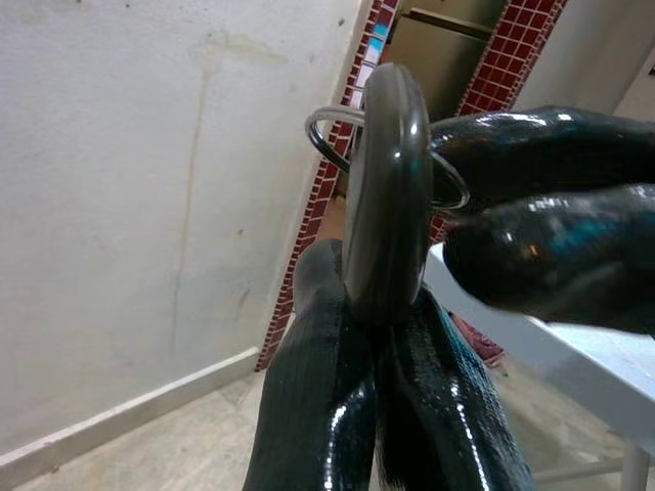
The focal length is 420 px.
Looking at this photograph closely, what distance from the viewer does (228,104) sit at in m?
0.698

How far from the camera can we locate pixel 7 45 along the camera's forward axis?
17.83 inches

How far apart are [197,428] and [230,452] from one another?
0.101m

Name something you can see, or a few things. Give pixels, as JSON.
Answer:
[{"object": "key", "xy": [386, 205]}]

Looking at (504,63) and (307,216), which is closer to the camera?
(307,216)

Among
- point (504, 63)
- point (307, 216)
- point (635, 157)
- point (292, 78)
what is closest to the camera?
point (635, 157)

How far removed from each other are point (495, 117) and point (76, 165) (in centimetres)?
61.4

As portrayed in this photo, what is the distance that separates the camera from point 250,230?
898 millimetres

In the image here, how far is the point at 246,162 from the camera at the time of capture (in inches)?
31.31

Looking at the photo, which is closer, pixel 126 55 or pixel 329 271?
pixel 329 271

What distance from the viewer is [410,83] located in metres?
0.070

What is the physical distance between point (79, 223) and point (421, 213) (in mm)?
682

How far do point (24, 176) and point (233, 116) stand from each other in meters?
0.325

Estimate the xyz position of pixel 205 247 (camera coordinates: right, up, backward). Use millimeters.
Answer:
(-256, -2, -827)

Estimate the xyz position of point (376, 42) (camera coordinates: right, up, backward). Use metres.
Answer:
(0.087, 0.412, -0.831)

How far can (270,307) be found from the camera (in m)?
1.092

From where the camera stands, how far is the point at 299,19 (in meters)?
0.716

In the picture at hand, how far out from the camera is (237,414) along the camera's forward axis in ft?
3.434
